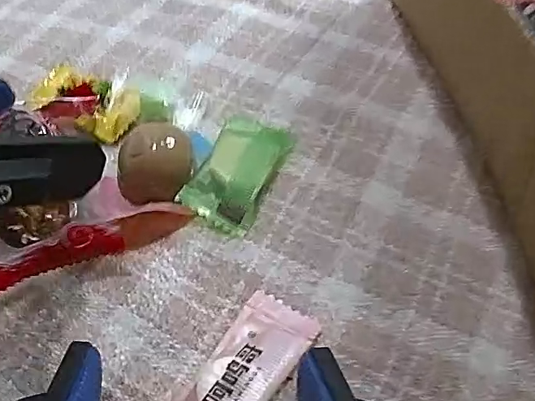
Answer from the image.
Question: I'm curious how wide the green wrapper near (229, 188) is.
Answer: 0.022 metres

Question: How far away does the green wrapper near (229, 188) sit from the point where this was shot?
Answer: 0.157 metres

